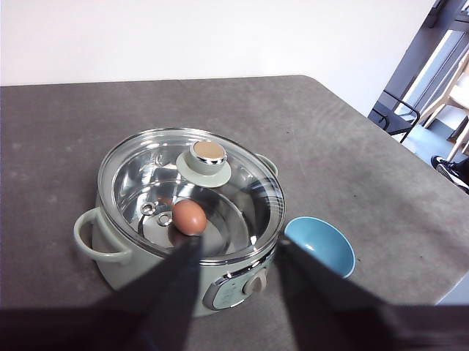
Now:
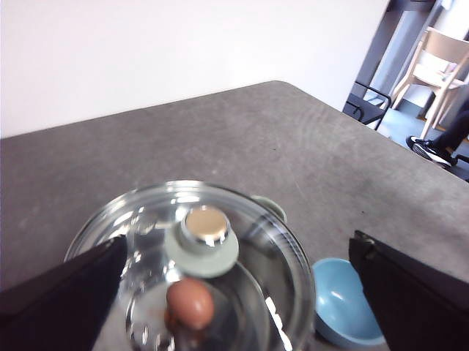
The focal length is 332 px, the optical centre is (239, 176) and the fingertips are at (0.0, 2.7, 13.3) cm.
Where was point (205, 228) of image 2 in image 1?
[208, 153]
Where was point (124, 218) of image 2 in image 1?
[153, 146]
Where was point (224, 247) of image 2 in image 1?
[219, 171]
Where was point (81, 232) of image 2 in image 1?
[119, 146]
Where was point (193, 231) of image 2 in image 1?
[198, 153]
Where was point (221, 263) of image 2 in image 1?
[215, 182]
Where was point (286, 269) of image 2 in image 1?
[266, 204]
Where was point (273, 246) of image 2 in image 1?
[260, 186]
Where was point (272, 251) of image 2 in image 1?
[258, 191]
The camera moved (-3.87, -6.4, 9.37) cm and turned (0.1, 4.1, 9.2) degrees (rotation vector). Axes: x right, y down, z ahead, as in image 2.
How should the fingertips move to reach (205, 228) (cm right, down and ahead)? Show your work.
In image 1: (208, 153)
Lens distortion: small
With the camera's turn undone = (208, 153) rotated by (-0.1, -4.1, -9.2) degrees = (181, 161)
Parallax in y = 161 - 228 = -67 px
Pixels from centre = 161 - 176 = -15 px
Depth = (focal length * move down - pixels from centre * move ahead) / parallax = (332 * (-6.4) - (-15) * 9.37) / (-67) = (-2124.8 - (-140.55)) / (-67) = -1984.25 / (-67) = 29.6 cm
Right of the camera = (x - centre x) * depth / focal length = (205 - 239) * 29.6 / 332 = -3.0 cm
Down from the camera = (y - centre y) * depth / focal length = (228 - 176) * 29.6 / 332 = 4.6 cm
From the fingertips = (right, down, depth) - fingertips = (-3.0, 4.6, 29.6) - (0.0, 2.7, 13.3) = (-3.0, 1.9, 16.3) cm
Between the fingers? no
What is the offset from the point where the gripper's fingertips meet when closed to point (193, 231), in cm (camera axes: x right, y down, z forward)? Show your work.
In image 1: (198, 153)
Lens distortion: small
With the camera's turn undone = (198, 153) rotated by (-0.1, -4.1, -9.2) degrees = (171, 162)
Parallax in y = 162 - 231 = -69 px
Pixels from centre = 162 - 176 = -14 px
Depth = (focal length * move down - pixels from centre * move ahead) / parallax = (332 * (-6.4) - (-14) * 9.37) / (-69) = (-2124.8 - (-131.18)) / (-69) = -1993.62 / (-69) = 28.9 cm
Right of the camera = (x - centre x) * depth / focal length = (193 - 239) * 28.9 / 332 = -4.0 cm
Down from the camera = (y - centre y) * depth / focal length = (231 - 176) * 28.9 / 332 = 4.8 cm
From the fingertips = (right, down, depth) - fingertips = (-4.0, 4.8, 28.9) - (0.0, 2.7, 13.3) = (-4.0, 2.1, 15.6) cm
Between the fingers? no
